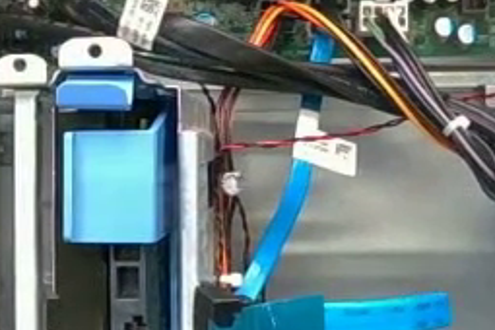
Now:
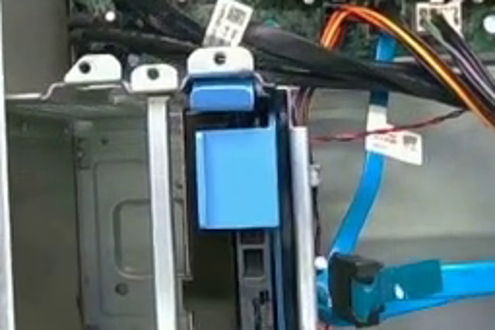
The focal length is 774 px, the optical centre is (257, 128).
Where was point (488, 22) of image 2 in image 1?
[440, 24]
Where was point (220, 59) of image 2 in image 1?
[95, 51]
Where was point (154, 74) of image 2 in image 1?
[20, 65]
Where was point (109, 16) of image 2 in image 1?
[33, 2]
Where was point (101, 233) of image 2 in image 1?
hidden
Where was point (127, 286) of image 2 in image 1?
hidden
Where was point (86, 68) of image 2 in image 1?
out of view
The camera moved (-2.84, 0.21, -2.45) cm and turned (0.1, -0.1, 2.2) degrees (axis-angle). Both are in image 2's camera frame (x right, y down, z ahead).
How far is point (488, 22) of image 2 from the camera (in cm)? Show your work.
In image 1: (440, 24)
Lens distortion: small
With the camera's turn undone = (440, 24) rotated by (-0.1, 0.1, -2.2) degrees = (437, 18)
Parallax in x = 437 - 488 = -51 px
Pixels from centre = 437 - 257 = 180 px
Depth = (focal length * move right - pixels from centre * move ahead) / parallax = (774 * (-2.84) - 180 * (-2.45)) / (-51) = (-2198.16 - (-441)) / (-51) = -1757.16 / (-51) = 34.5 cm
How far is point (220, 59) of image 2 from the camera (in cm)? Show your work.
In image 1: (95, 51)
Lens distortion: small
With the camera's turn undone = (95, 51) rotated by (-0.1, 0.1, -2.2) degrees = (94, 59)
Parallax in x = 94 - 220 = -126 px
Pixels from centre = 94 - 257 = -163 px
Depth = (focal length * move right - pixels from centre * move ahead) / parallax = (774 * (-2.84) - (-163) * (-2.45)) / (-126) = (-2198.16 - 399.35) / (-126) = -2597.51 / (-126) = 20.6 cm
